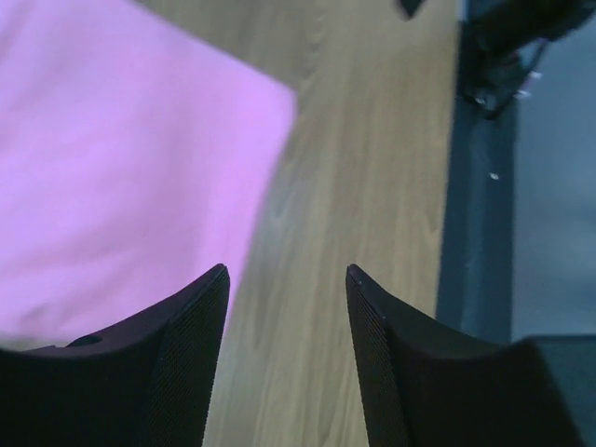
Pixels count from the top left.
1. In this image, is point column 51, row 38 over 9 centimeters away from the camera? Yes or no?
yes
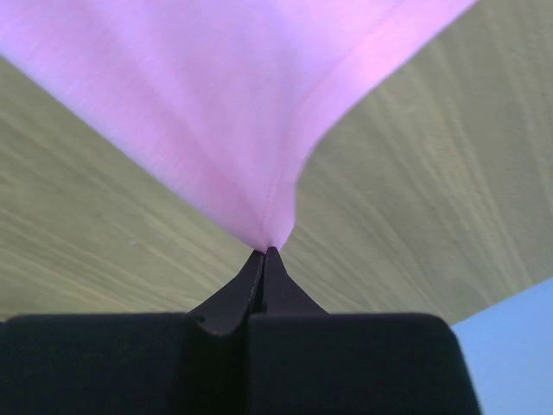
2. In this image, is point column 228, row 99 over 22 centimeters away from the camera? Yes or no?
no
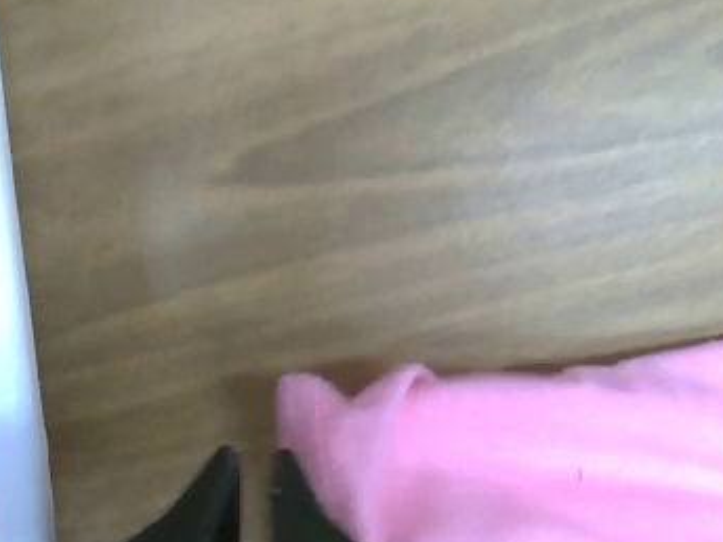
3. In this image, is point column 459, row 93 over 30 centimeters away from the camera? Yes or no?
no
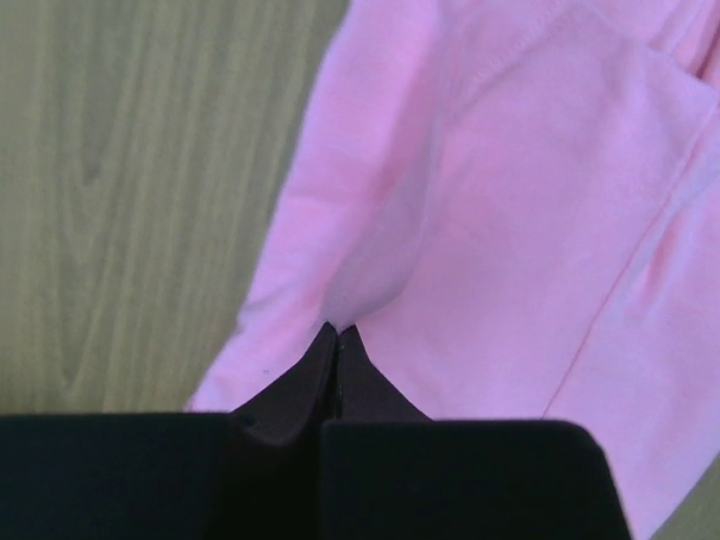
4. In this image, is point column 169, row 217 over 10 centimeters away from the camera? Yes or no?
yes
